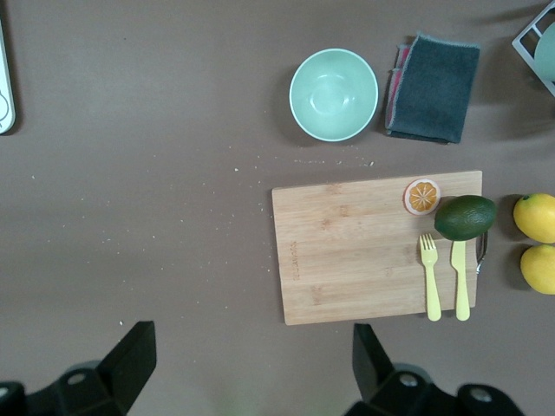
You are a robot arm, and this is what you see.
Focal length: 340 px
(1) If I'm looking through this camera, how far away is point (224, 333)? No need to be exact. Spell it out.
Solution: fifty-nine centimetres
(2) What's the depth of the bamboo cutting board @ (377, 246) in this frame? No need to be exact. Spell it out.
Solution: fifty-four centimetres
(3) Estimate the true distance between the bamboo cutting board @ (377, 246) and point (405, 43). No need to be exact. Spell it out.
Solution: thirty-one centimetres
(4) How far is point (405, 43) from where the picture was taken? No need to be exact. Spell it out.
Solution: forty-nine centimetres
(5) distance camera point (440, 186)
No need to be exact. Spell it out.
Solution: fifty-two centimetres
